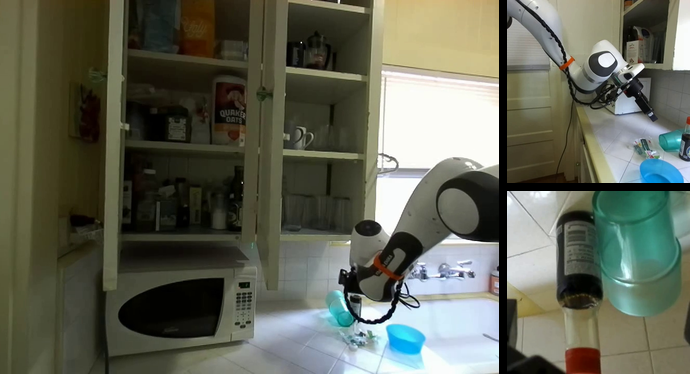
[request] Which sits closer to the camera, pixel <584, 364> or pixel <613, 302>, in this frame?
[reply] pixel <584, 364>
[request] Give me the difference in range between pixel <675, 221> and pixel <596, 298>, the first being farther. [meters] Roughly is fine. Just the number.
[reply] 0.07
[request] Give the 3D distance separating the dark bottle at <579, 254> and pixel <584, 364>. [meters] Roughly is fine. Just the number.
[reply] 0.10
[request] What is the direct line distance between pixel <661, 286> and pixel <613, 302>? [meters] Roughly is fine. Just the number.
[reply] 0.06
